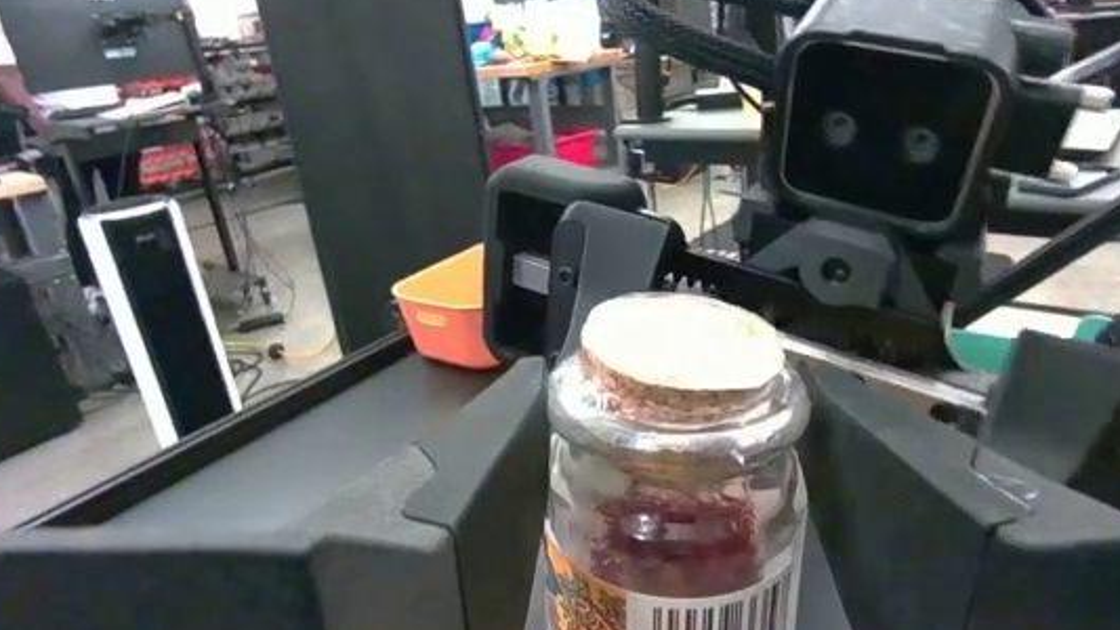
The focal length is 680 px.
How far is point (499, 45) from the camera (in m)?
3.109
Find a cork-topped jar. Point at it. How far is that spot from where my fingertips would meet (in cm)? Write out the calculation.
Where the fingertips would meet: at (676, 387), depth ≈ 11.0 cm
Cork-topped jar: at (679, 400), depth ≈ 8.9 cm
Forward = object depth − fingertip depth = 8.9 − 11.0 = -2.1 cm
Right of the fingertips ≈ -0.1 cm
Down from the fingertips ≈ -0.2 cm
Total distance = √(forward² + right² + down²) = √((-2.1)² + (-0.1)² + (-0.2)²) = 2.1 cm
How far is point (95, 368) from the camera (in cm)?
263.0
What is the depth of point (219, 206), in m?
3.356
